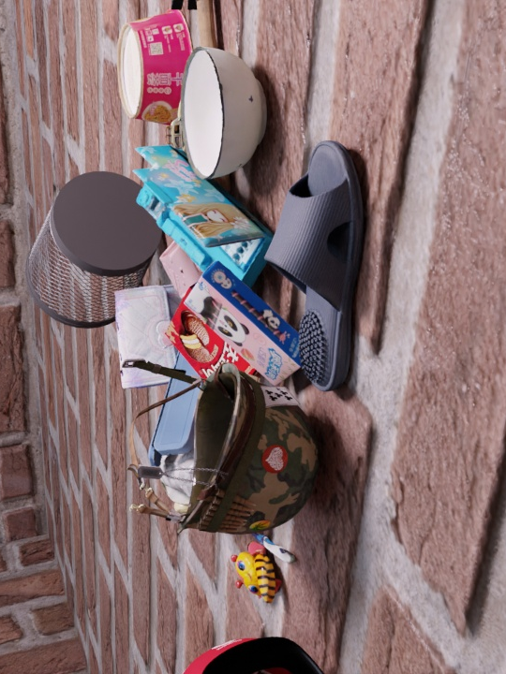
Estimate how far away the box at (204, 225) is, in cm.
106.1
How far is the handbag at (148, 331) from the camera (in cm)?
136.5
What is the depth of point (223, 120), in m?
0.999
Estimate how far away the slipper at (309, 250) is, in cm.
87.8
